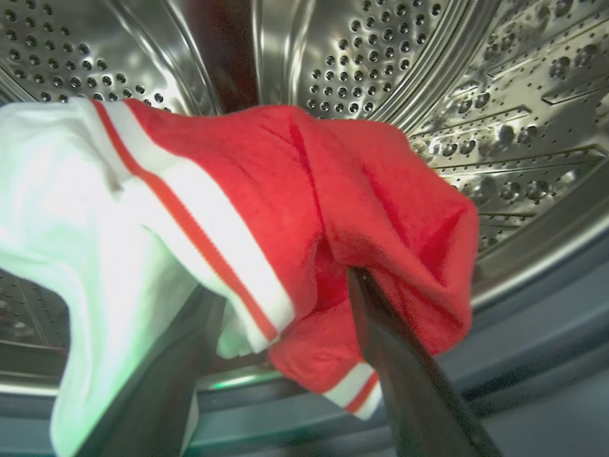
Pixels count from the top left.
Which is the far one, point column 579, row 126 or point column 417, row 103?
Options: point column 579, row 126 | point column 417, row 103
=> point column 417, row 103
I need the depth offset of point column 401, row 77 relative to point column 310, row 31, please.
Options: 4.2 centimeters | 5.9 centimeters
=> 4.2 centimeters
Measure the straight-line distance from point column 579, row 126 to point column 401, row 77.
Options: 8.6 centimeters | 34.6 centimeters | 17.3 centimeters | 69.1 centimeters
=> 17.3 centimeters
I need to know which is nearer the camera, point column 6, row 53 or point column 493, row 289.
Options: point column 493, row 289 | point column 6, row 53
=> point column 493, row 289
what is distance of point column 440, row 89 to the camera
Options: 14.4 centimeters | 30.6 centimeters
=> 30.6 centimeters
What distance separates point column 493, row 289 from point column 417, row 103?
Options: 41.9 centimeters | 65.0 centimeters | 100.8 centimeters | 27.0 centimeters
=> 27.0 centimeters
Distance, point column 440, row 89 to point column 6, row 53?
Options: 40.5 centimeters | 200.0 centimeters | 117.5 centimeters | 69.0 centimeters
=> 40.5 centimeters
